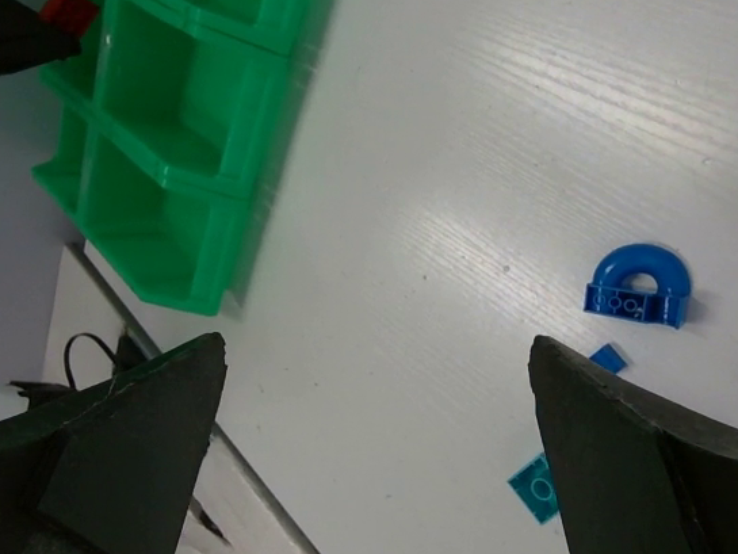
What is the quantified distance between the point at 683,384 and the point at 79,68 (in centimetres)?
63.0

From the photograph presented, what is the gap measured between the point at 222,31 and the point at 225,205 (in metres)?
0.135

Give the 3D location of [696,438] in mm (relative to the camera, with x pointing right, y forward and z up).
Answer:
(48, 74, -23)

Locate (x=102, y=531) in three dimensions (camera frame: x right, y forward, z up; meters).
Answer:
(-0.045, 0.091, -0.043)

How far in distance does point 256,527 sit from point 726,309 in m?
0.464

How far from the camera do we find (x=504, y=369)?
1.121 feet

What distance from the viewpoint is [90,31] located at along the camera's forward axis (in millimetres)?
561

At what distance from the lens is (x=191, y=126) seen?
0.543m

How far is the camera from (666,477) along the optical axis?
7.1 centimetres

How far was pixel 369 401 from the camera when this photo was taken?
16.62 inches

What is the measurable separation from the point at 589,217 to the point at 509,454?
6.34 inches

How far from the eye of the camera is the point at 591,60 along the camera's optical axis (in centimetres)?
28.9

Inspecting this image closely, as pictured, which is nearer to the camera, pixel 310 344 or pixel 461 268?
pixel 461 268

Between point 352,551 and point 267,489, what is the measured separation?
117 millimetres

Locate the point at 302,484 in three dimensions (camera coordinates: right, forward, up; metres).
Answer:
(-0.060, 0.486, -0.189)

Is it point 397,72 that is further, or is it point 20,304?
point 20,304

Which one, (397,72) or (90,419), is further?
(397,72)

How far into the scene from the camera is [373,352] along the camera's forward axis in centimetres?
41.5

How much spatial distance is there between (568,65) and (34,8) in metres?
0.591

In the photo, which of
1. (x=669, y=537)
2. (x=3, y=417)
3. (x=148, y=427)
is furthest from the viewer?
(x=3, y=417)

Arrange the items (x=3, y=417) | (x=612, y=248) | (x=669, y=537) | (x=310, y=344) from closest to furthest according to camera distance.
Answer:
(x=669, y=537), (x=612, y=248), (x=310, y=344), (x=3, y=417)

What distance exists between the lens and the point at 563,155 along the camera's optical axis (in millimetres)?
304

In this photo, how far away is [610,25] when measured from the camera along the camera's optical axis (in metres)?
0.281
